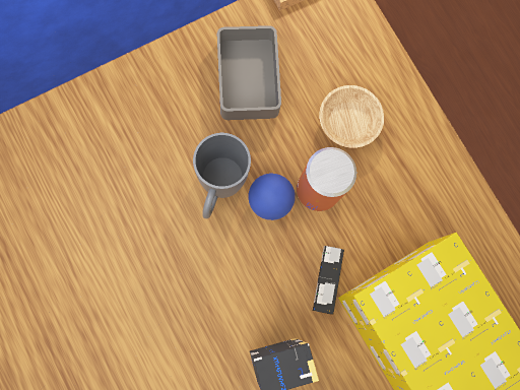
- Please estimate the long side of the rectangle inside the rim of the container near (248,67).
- roughly 0.122 metres
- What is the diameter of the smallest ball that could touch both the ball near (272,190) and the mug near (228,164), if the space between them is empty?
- roughly 0.010 metres
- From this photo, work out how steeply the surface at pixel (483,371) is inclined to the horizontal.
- roughly 0°
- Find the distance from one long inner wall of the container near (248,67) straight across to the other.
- roughly 0.081 metres
